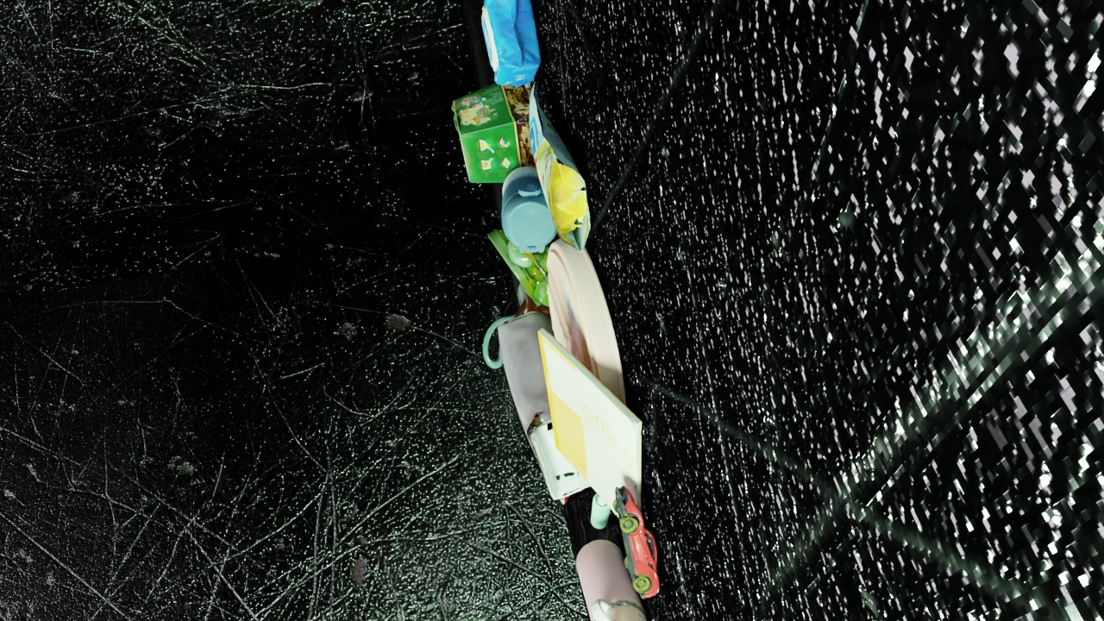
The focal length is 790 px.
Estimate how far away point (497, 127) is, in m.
0.99
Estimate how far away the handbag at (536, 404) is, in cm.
100.1
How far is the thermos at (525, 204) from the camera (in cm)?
91.7
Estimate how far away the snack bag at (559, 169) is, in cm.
79.0
